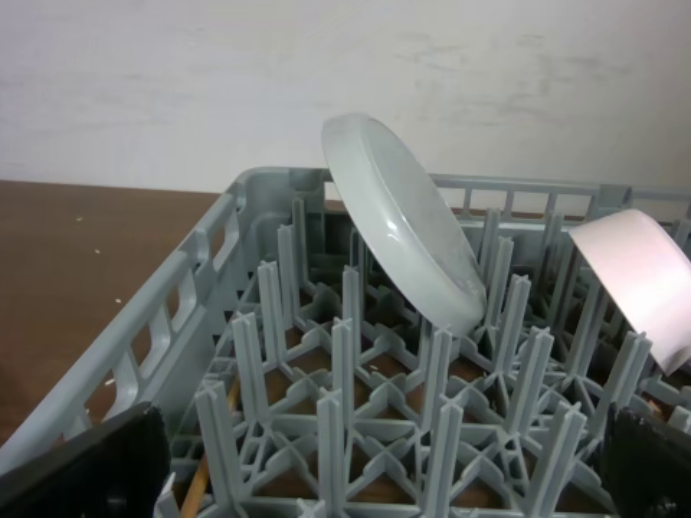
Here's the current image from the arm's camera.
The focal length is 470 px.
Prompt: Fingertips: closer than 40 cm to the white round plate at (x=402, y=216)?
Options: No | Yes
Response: Yes

